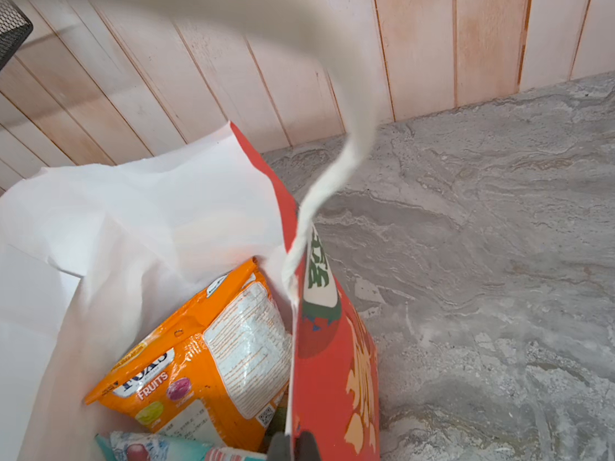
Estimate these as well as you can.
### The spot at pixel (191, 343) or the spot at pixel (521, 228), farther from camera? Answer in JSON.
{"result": "spot at pixel (521, 228)"}

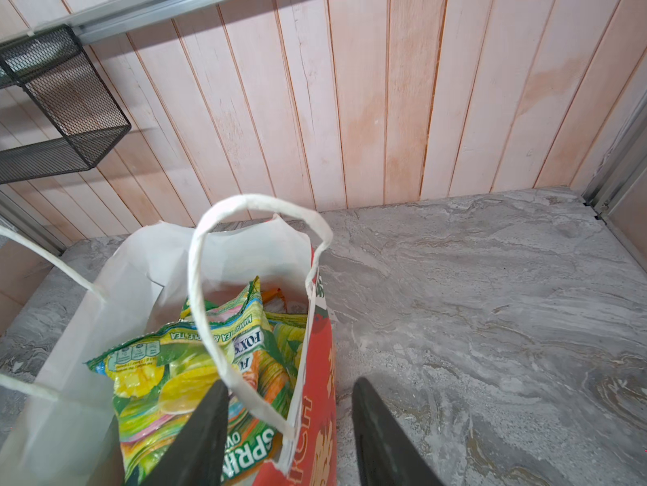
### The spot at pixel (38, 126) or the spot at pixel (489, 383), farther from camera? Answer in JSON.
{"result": "spot at pixel (38, 126)"}

